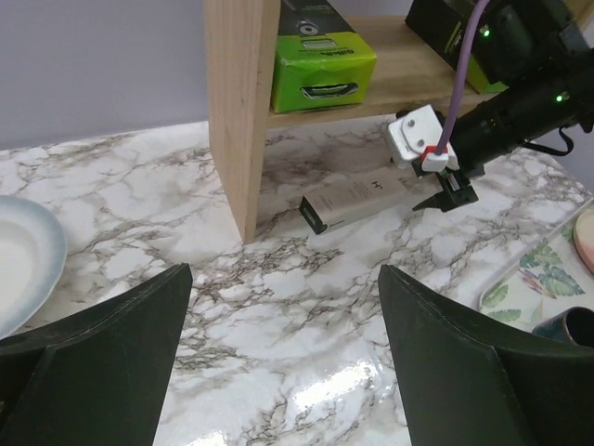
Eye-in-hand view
> After a 30 inches push forward along its pointing axis, is the end effector still shy of the shelf board @ (411,78)?
no
> The gripper must shift which way to line up with the shelf board @ (411,78), left or right?
right
